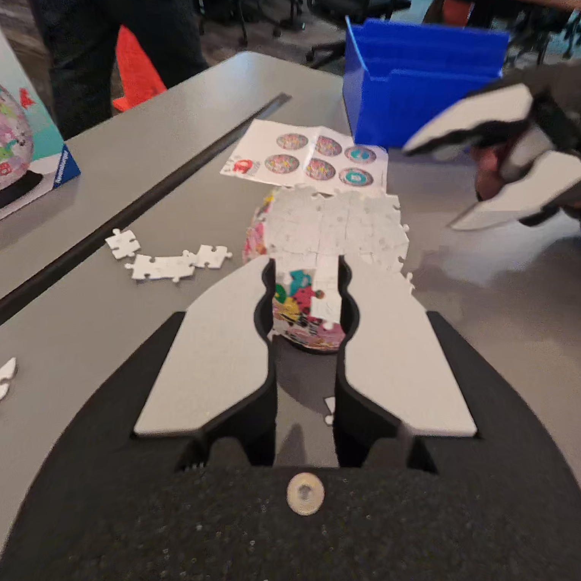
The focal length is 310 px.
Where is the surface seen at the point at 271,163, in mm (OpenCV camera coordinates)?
(-23, -171, 407)

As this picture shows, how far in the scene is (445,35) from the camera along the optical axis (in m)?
0.477

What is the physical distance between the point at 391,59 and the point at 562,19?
1.531 metres

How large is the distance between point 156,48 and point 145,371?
112.3 centimetres

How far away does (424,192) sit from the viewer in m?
0.384

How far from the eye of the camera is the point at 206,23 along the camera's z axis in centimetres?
265.7

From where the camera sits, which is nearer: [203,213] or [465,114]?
[465,114]

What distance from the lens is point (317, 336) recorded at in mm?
189

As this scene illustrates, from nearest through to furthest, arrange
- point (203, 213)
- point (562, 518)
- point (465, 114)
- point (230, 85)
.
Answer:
point (562, 518) → point (465, 114) → point (203, 213) → point (230, 85)

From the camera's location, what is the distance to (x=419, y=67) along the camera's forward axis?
0.513 metres

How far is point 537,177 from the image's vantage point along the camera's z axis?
0.191m

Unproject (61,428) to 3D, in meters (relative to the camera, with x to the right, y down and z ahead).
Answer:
(-0.154, 0.092, 0.222)

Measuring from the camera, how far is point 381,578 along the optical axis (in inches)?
1.62

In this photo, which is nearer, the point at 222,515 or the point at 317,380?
the point at 222,515

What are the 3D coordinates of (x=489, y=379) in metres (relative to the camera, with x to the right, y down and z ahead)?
(0.047, 0.021, 0.070)

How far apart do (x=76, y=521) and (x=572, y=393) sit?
330mm

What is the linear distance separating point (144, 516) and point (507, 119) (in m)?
0.279

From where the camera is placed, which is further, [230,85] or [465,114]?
[230,85]

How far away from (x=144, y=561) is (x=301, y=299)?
0.439 ft

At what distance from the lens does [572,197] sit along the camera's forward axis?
18.6 cm

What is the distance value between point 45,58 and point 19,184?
8.495ft

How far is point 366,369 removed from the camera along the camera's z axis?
0.244ft

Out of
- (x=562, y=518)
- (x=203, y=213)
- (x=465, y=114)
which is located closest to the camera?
(x=562, y=518)
